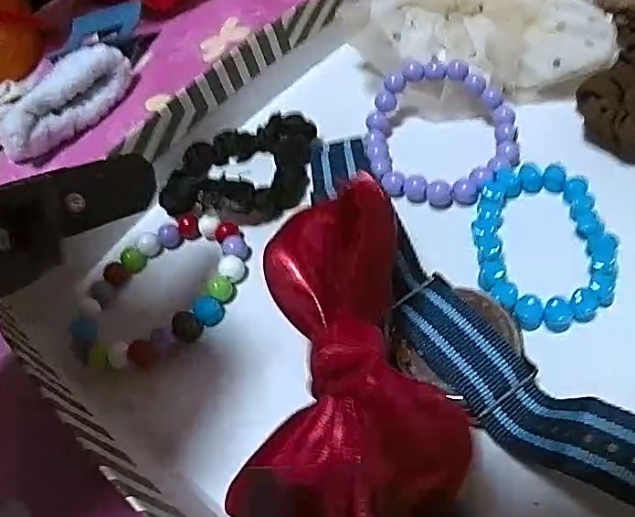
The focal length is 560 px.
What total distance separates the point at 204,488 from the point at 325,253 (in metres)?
0.081

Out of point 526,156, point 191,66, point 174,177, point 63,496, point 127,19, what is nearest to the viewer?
point 63,496

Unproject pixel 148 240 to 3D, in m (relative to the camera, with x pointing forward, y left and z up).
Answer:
(0.222, 0.069, 0.009)

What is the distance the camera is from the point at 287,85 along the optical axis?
273 mm

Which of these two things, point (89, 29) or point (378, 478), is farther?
point (89, 29)

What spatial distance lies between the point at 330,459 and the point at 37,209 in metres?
0.075

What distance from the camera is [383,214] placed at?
146 mm

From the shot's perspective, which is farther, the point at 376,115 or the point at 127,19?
the point at 127,19

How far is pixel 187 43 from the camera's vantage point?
345 millimetres

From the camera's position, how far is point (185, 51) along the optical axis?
337 mm

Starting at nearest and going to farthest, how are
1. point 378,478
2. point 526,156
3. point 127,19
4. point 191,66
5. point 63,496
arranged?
point 378,478 < point 63,496 < point 526,156 < point 191,66 < point 127,19

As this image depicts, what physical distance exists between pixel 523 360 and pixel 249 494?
0.086 meters

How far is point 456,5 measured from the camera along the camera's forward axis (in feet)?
0.799

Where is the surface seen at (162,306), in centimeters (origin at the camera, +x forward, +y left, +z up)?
(20.5, 5.8, -1.7)

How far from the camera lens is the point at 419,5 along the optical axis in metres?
0.239

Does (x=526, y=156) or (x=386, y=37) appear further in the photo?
(x=386, y=37)

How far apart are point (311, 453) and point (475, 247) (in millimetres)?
99

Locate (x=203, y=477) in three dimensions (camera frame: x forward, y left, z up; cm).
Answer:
(16.0, 3.5, -6.6)

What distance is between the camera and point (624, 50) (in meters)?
0.218

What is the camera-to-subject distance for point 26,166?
0.304 m

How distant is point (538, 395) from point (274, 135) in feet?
0.496

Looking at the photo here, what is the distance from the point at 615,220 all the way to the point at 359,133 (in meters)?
0.112

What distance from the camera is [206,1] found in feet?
1.262
